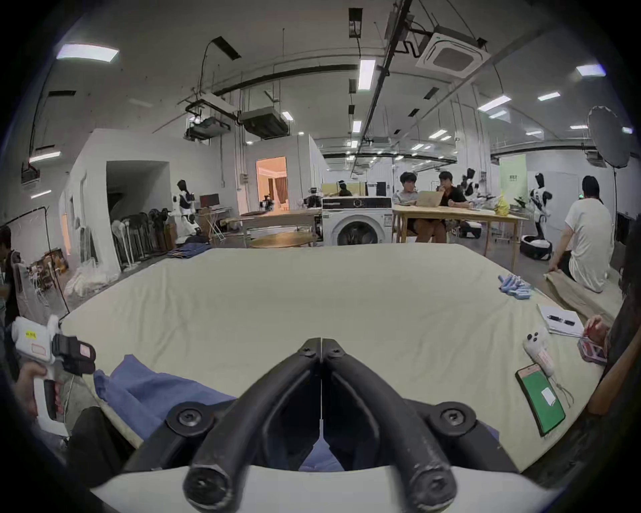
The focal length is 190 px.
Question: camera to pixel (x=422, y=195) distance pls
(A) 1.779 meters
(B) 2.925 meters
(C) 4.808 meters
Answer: (A)

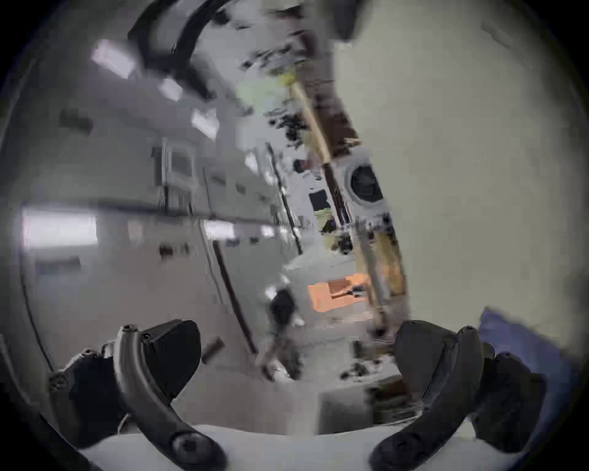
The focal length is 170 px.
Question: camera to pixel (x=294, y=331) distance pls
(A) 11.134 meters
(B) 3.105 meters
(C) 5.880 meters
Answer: (C)

